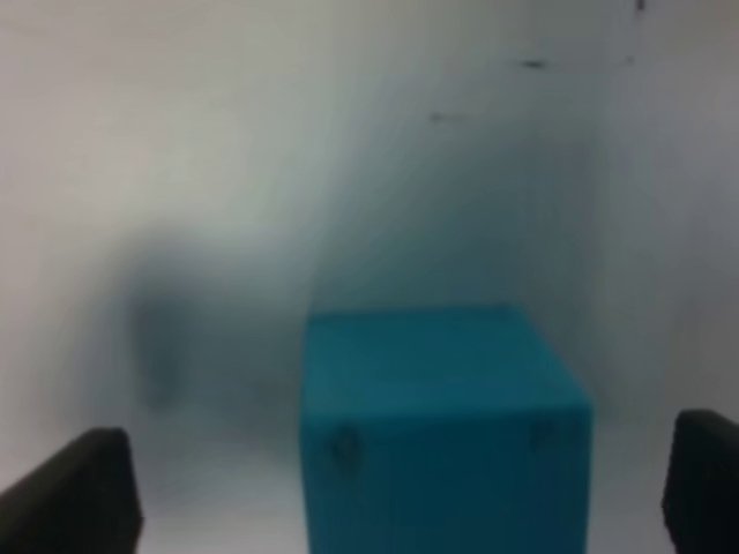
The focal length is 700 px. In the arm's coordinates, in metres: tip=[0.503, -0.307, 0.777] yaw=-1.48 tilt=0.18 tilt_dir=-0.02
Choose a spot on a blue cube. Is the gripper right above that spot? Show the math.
Blue cube: pixel (445, 427)
Going straight down, the gripper lands at: (386, 452)
Gap right in the image ≈ 0.006 m
Gap up in the image ≈ 0.013 m
Image right, in the arm's axes = (cos(yaw), sin(yaw)) = (cos(-1.48), sin(-1.48)) = (0.091, -0.996)
Image up, in the arm's axes = (-sin(yaw), cos(yaw)) = (0.996, 0.091)
Move = gap right × image right + gap up × image up = 0.006 × (0.091, -0.996) + 0.013 × (0.996, 0.091) = (0.013, -0.005) m
Target = tip + move = (0.503, -0.307) + (0.013, -0.005) = (0.516, -0.312) m
Distance to move = √(0.013² + (-0.005)²) = 0.014 m
Lined up (within 0.02 m)? 0.014 < 0.02, so yes
